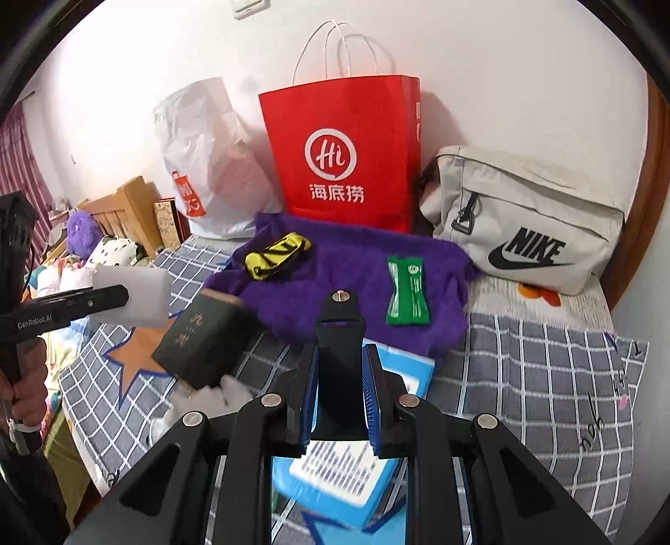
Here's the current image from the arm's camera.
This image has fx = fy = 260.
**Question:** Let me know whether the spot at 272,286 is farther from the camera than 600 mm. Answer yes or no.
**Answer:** no

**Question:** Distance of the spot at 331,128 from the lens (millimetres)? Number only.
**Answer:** 319

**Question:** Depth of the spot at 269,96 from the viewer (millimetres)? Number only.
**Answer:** 312

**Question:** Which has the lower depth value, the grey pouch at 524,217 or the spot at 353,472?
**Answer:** spot at 353,472

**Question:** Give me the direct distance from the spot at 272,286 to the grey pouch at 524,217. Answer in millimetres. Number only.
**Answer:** 377

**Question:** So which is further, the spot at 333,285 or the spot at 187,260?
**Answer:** spot at 187,260

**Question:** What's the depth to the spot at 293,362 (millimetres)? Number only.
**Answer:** 291

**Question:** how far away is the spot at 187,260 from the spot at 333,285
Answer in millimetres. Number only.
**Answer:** 323

